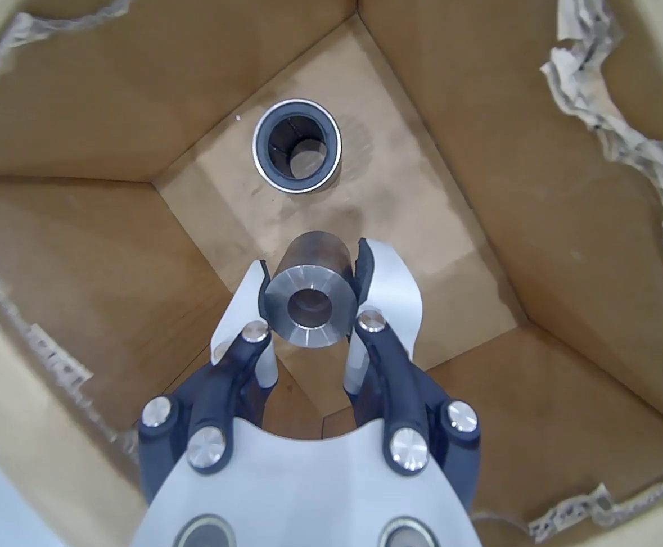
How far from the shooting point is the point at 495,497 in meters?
0.142

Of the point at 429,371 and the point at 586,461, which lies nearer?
the point at 586,461

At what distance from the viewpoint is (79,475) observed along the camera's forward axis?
0.115 metres

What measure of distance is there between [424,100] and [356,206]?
0.089m

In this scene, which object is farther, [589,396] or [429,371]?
[429,371]

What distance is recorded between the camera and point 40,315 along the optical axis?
106 millimetres

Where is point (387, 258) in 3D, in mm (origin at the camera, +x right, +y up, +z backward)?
(20, 6, -101)

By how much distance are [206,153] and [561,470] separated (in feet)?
1.040

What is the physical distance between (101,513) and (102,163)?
0.672 ft

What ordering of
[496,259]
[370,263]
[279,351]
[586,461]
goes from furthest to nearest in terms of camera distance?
[279,351] → [496,259] → [586,461] → [370,263]

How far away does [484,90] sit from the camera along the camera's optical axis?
11.8cm

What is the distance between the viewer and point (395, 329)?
0.087 m

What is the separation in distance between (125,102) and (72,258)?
9.0 centimetres

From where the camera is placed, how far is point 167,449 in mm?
62

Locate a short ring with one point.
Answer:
[296, 145]

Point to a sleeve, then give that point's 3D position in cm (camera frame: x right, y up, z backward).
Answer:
(310, 308), at (-0.9, -1.4, -10.5)

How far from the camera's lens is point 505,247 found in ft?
0.651

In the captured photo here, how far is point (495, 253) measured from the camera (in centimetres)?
22.2

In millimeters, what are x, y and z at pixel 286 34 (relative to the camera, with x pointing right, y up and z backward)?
(-30, 156, -160)
